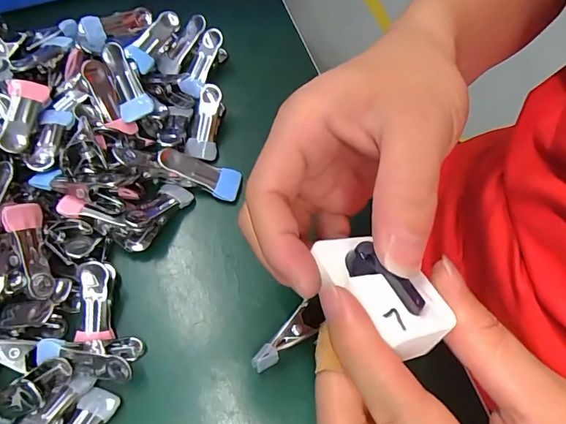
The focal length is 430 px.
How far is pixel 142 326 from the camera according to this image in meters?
0.26

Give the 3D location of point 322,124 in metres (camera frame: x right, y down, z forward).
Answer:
(0.016, -0.035, 0.175)

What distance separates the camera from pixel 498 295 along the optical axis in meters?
0.32

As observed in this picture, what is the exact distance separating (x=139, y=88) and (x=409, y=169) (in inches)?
7.96

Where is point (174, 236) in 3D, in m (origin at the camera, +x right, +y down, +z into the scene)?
(-0.070, 0.016, 0.278)

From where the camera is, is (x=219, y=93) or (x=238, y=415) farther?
(x=219, y=93)

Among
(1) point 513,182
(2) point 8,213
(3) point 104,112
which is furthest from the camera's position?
(1) point 513,182

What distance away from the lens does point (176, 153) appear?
0.28 m

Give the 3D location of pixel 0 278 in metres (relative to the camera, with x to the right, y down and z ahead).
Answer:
(-0.157, 0.037, 0.240)

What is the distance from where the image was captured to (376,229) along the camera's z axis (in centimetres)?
15.6

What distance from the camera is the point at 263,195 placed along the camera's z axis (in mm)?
169

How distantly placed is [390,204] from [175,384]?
0.542ft

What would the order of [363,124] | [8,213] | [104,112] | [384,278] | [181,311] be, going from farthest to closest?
1. [104,112]
2. [181,311]
3. [8,213]
4. [363,124]
5. [384,278]

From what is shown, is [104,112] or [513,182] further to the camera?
[513,182]

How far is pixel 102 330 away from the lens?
0.24 m

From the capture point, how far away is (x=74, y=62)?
288 mm

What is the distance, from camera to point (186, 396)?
240 mm

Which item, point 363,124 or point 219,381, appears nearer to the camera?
point 363,124

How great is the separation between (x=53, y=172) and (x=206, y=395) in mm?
156

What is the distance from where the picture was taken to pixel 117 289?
10.46 inches

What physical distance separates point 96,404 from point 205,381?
0.187ft

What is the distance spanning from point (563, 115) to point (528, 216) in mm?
73
